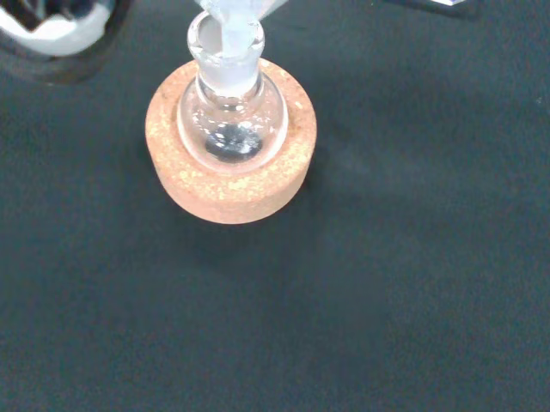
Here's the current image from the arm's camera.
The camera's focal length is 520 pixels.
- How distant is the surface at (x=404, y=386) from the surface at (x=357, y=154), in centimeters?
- 11.5 centimeters.
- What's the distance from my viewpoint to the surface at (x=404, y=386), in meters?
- 0.236 meters.
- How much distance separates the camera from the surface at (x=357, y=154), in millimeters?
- 274 millimeters.
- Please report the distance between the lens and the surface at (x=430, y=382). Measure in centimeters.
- 23.7 centimeters.
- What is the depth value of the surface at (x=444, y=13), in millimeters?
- 311 millimeters.
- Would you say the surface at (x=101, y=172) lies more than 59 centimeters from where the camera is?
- No.
